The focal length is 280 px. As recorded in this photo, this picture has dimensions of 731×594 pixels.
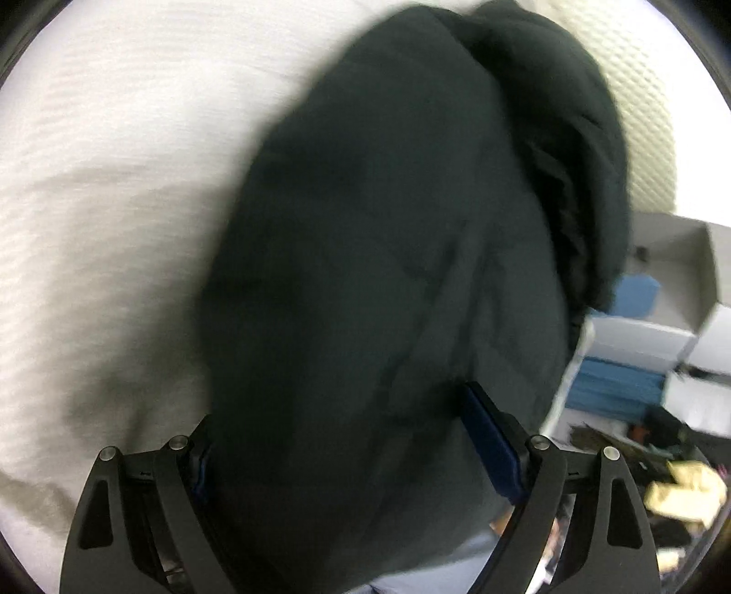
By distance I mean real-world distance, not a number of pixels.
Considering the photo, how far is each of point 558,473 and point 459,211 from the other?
0.412ft

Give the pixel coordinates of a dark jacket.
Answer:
(388,274)

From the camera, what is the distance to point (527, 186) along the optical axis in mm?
177

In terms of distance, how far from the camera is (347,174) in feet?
0.346

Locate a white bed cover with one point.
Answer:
[114, 183]

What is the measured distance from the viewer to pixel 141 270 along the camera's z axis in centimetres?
7.8

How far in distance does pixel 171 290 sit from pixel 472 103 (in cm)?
19.4

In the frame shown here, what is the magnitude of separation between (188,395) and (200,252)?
5.4cm

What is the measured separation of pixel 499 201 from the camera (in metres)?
0.154

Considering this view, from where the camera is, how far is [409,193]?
119 millimetres

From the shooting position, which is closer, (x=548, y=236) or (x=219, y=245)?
(x=219, y=245)

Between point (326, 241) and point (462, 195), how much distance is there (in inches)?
3.25

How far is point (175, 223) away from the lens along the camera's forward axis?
84 mm

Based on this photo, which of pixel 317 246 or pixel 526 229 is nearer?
pixel 317 246

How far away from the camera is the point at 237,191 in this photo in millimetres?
94

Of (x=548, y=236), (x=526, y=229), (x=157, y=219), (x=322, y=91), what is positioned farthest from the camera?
(x=548, y=236)

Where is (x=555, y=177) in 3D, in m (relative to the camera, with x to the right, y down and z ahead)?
(0.157, -0.102, 0.168)

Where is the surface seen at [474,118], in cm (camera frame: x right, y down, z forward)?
(7.3, -11.8, 13.8)

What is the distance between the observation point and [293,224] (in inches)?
3.87
